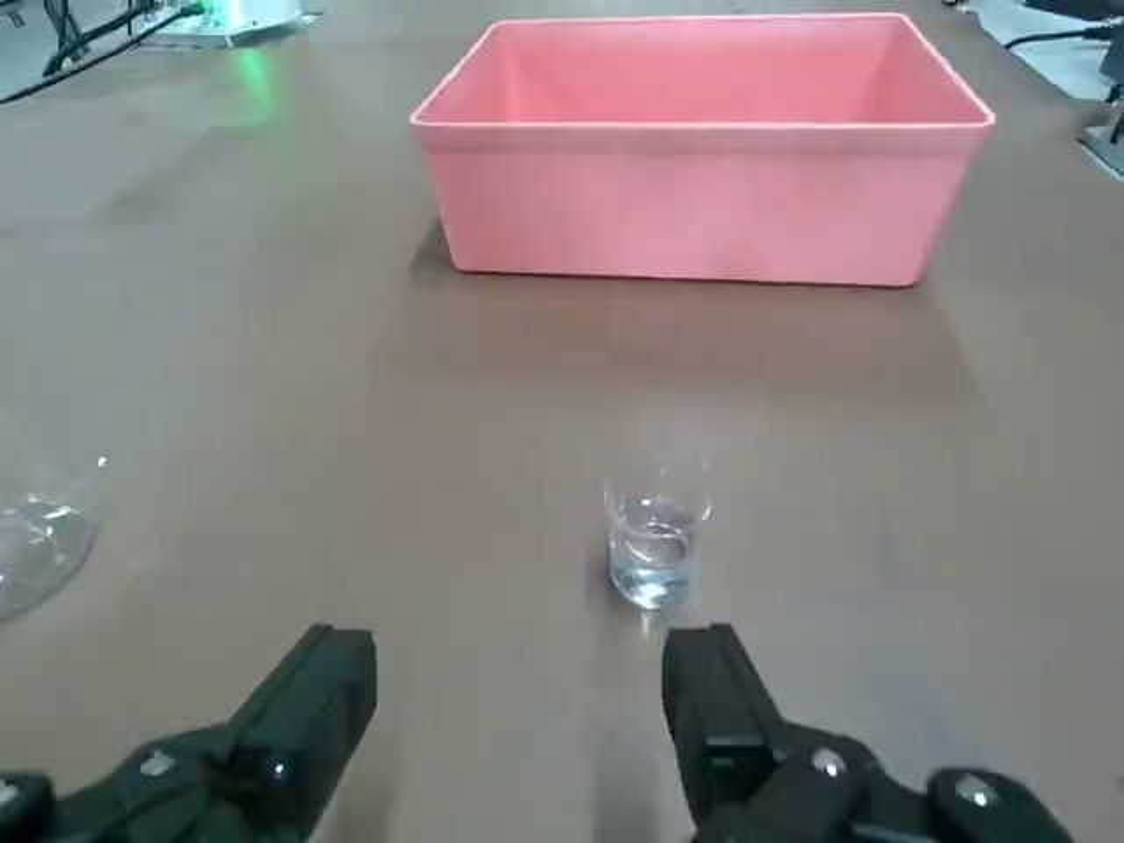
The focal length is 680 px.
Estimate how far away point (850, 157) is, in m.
0.363
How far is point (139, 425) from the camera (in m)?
0.361
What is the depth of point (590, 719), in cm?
23.5
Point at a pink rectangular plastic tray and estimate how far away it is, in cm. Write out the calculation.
Location: (759, 148)
Edge pixels: (424, 150), (975, 150)
Size in the image = 975 - 424 = 551 px
True size ~ 30.0 cm
Depth = focal length * true size / size in the image = 680 * 30.0 / 551 = 37.0 cm
